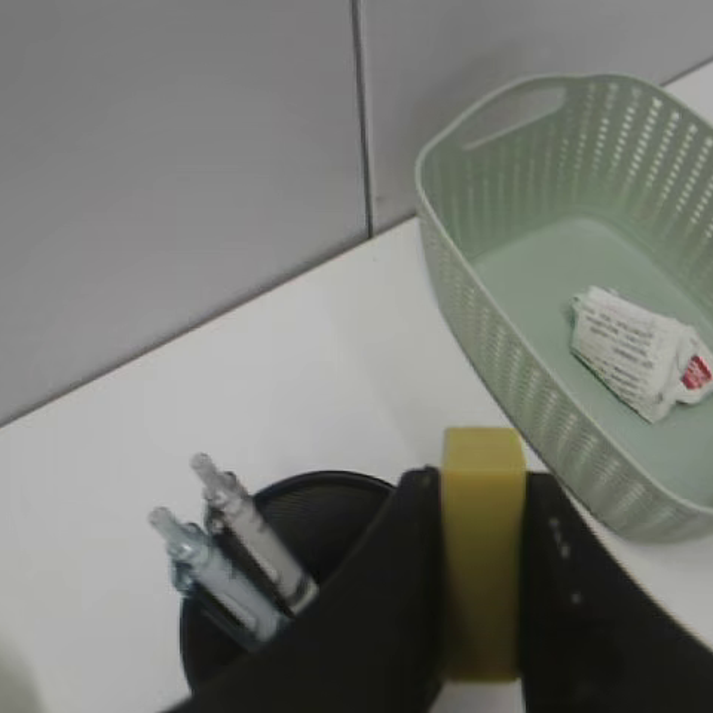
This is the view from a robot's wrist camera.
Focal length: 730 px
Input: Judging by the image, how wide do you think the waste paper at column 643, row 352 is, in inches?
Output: Maybe 1.8 in.
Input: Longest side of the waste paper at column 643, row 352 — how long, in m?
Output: Looks like 0.079 m.
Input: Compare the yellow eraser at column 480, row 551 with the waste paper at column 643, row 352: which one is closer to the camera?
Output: The yellow eraser sits closer.
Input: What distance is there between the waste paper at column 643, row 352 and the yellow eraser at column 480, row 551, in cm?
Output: Looks like 26.5 cm.
